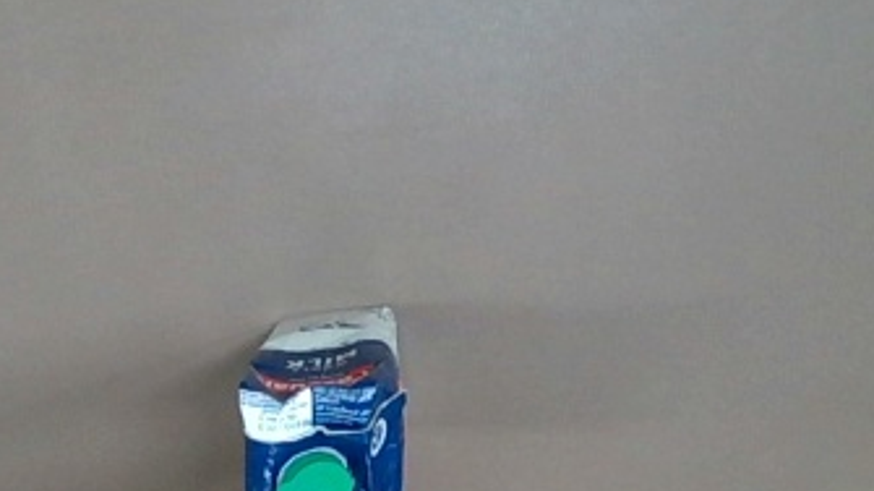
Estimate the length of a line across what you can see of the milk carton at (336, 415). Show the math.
Real size ≈ 7.6 cm
Endpoints: (241, 420), (403, 412)
Size in pixels = √((403 − 241)² + (420 − 412)²) = 162 px
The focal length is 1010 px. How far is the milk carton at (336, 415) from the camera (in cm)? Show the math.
Distance from the camera = focal length × real size / size in pixels = 1010 × 7.6 / 162 = 47.4 cm
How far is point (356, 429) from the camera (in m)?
0.443
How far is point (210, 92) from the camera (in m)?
0.611
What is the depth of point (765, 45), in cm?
59.7
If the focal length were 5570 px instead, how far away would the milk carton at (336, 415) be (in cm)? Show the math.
Distance from the camera = focal length × real size / size in pixels = 5570 × 7.6 / 162 = 261.3 cm
